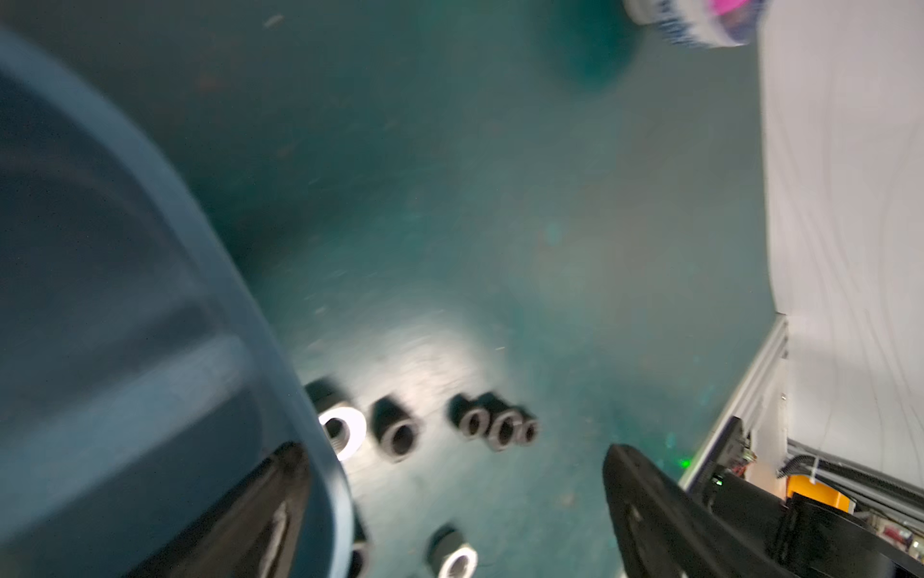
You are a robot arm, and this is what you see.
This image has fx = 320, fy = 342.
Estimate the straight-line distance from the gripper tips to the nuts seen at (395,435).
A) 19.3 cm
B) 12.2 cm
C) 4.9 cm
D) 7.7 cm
D) 7.7 cm

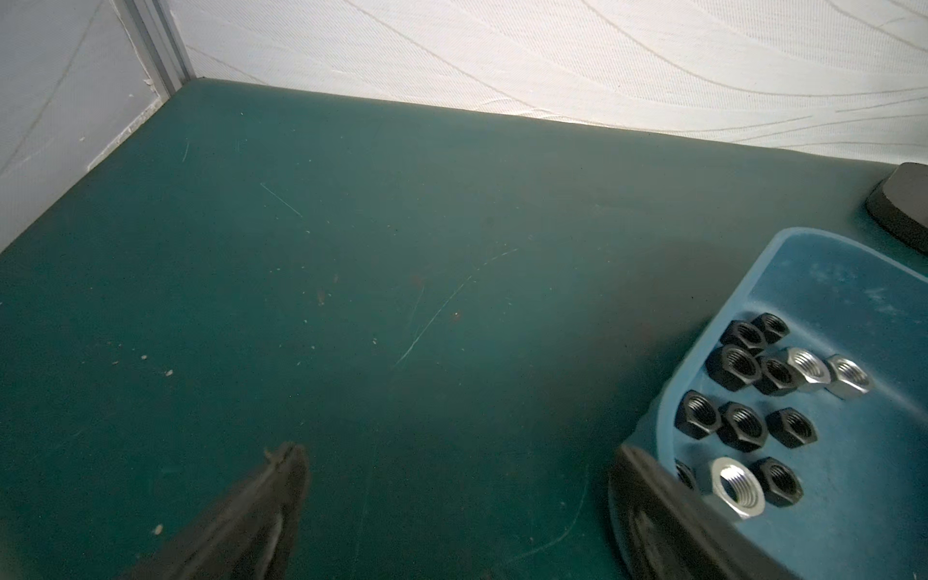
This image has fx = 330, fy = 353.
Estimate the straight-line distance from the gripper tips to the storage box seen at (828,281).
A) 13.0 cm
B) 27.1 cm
B) 27.1 cm

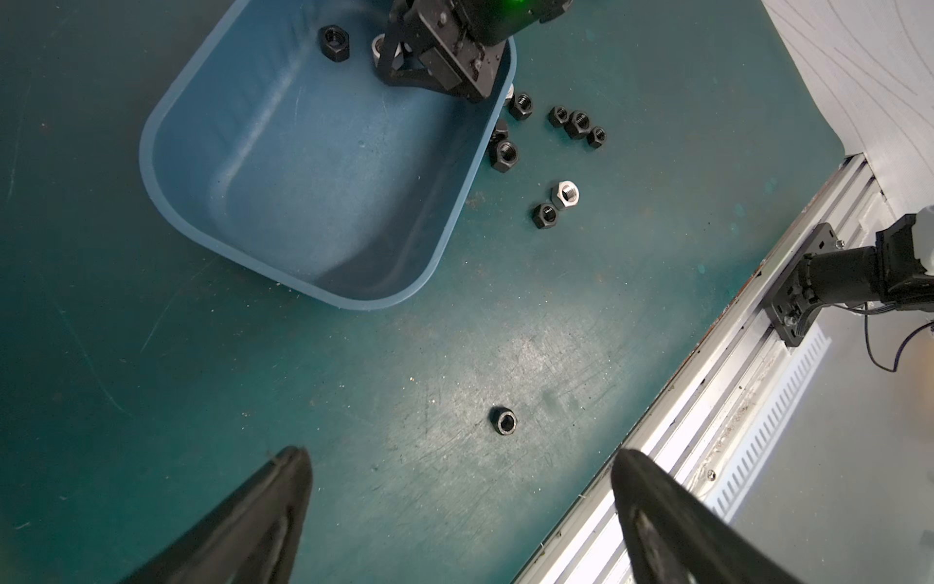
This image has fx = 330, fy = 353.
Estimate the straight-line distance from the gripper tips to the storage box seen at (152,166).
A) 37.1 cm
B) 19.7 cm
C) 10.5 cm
B) 19.7 cm

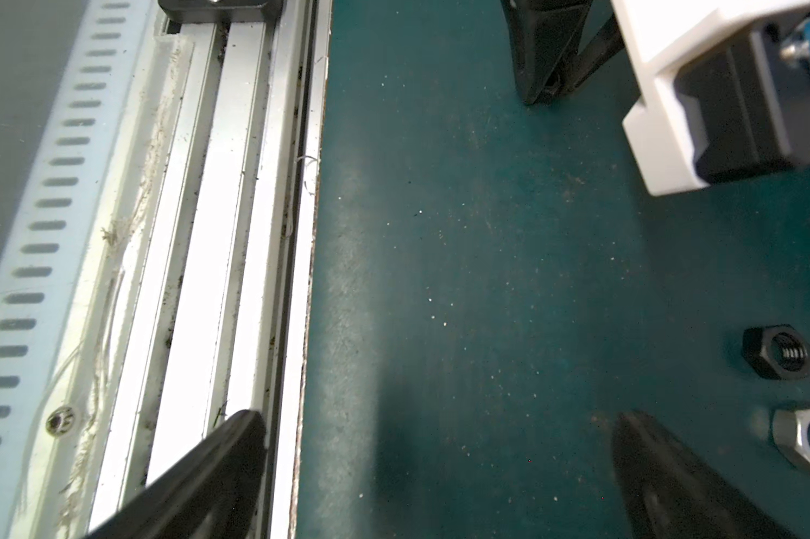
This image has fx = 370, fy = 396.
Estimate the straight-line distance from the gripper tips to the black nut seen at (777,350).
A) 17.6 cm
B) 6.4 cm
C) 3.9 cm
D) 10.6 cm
A) 17.6 cm

